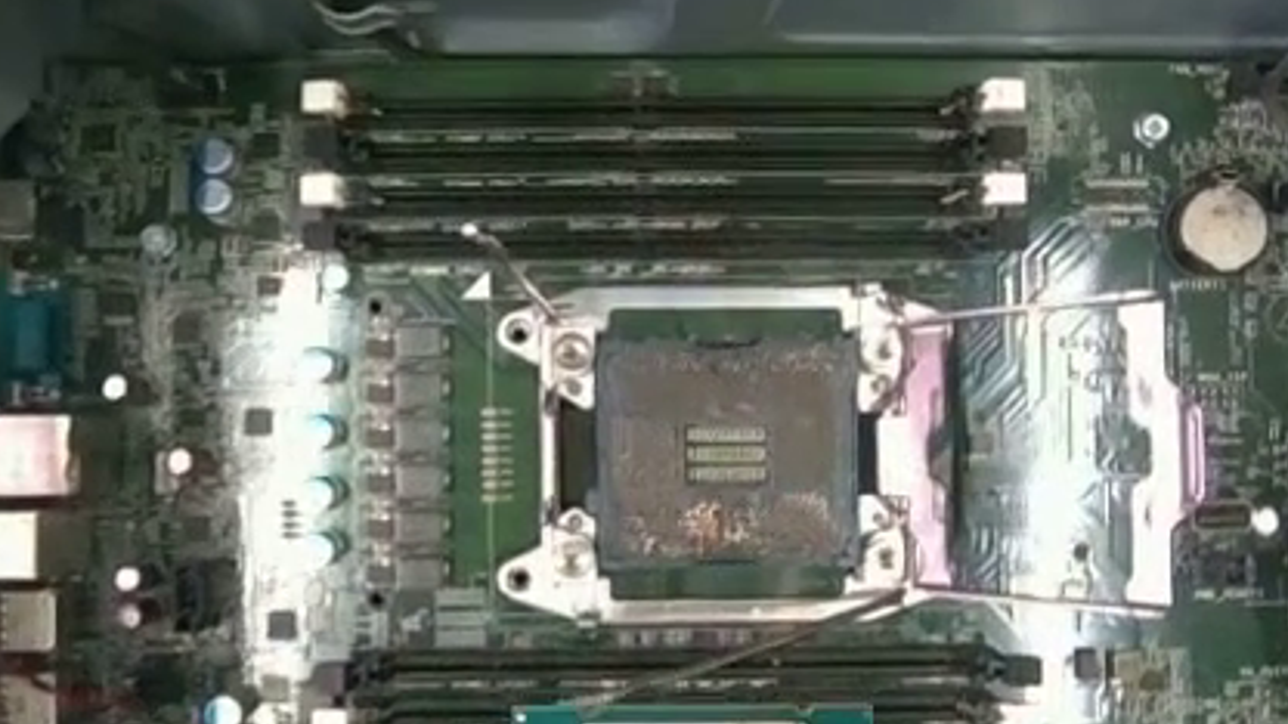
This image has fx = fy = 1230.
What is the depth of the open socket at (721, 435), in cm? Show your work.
True size ≈ 7.5 cm
Endpoints: (721, 289), (721, 620)
Apparent size = 620 - 289 = 331 px
Depth = focal length * true size / apparent size = 1230 * 7.5 / 331 = 27.9 cm
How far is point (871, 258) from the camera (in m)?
0.281
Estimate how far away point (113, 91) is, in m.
0.282
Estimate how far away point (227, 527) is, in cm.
27.9
